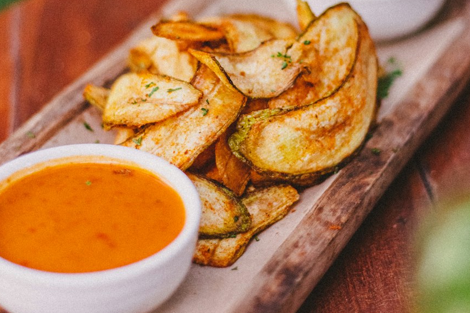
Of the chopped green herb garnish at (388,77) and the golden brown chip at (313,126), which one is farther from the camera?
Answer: The chopped green herb garnish lies farther out.
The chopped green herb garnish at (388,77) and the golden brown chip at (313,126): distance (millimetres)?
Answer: ~82 millimeters
